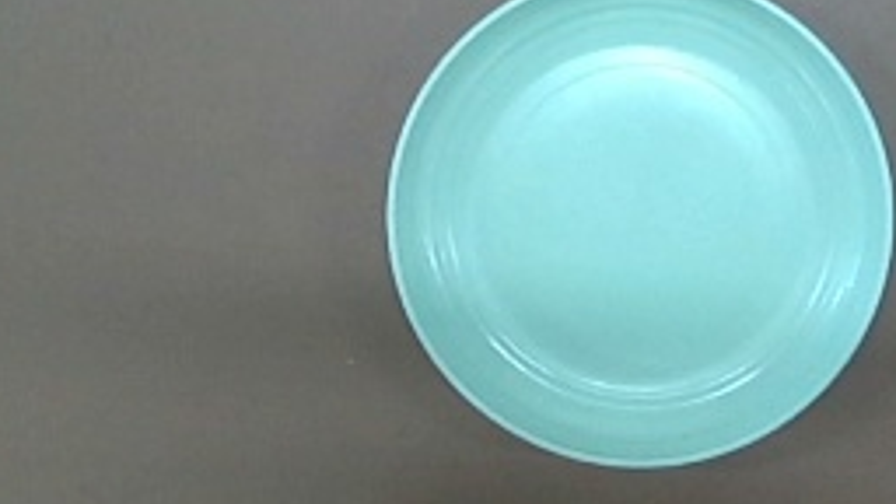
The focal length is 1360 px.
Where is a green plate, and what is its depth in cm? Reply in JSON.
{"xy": [638, 201], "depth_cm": 54.9}
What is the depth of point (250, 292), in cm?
56.2
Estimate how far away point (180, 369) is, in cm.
56.5
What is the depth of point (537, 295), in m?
0.552
